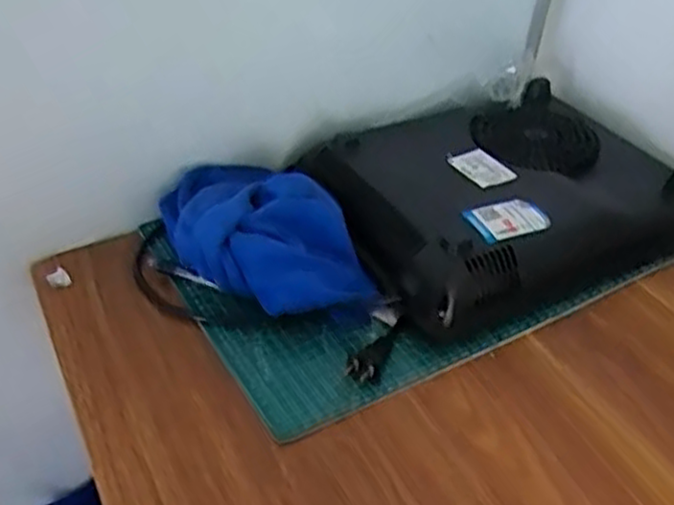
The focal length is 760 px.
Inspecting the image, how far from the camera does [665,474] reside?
48.9cm

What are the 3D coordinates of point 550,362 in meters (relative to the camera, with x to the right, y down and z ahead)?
(0.162, 0.084, 0.567)

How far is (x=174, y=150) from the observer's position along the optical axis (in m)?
0.732

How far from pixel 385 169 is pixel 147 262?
246mm

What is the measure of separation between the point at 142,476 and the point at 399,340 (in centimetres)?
21.0

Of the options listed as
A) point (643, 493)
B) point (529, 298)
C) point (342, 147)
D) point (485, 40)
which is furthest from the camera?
point (485, 40)

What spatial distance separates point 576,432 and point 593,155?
1.065 ft

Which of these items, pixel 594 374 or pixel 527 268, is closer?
pixel 594 374

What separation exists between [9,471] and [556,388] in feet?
2.266

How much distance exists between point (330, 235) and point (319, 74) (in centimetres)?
21.8

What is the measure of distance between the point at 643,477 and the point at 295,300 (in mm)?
283

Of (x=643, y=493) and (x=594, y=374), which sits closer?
(x=643, y=493)

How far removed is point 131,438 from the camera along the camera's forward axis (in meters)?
0.522

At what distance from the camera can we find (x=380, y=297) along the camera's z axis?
0.617 m

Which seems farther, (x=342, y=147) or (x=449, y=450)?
(x=342, y=147)

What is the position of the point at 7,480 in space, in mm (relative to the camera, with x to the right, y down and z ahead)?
(-400, 277, 927)

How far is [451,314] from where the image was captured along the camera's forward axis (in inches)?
22.87

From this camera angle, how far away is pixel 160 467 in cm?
51.6

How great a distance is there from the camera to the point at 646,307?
0.603 metres

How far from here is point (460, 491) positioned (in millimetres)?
501

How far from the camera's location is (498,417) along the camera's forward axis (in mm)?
533

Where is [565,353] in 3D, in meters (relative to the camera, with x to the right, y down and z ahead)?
(0.176, 0.078, 0.577)

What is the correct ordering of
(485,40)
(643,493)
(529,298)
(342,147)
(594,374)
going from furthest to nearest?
(485,40), (342,147), (529,298), (594,374), (643,493)
